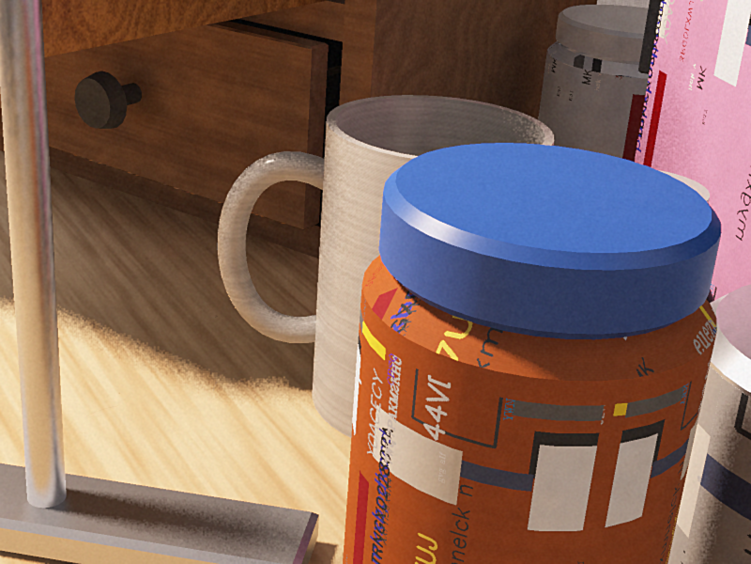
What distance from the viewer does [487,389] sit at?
186 mm

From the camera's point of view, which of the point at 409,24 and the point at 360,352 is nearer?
the point at 360,352

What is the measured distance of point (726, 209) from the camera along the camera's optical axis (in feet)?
1.20

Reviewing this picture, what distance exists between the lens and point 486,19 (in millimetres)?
576

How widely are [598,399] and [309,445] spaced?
23.0 cm

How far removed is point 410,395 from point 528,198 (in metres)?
0.04

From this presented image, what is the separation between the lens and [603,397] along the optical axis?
18.5cm

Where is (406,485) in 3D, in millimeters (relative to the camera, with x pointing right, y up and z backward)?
(5, -35, -201)

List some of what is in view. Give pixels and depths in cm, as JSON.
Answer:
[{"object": "jar", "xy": [528, 360], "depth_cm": 18.4}]

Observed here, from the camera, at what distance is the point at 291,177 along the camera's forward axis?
400mm

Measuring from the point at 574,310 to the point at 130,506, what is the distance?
204mm

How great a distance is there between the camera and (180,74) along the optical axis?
0.55m

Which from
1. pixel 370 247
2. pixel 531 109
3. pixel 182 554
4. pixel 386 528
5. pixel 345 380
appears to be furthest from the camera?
pixel 531 109

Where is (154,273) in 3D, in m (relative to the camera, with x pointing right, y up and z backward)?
(-0.100, 0.004, -0.526)

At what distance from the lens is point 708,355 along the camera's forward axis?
0.20 metres

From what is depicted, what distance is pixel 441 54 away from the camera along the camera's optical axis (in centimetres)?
54.9

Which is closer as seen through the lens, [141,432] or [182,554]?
[182,554]

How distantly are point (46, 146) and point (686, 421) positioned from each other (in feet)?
0.59
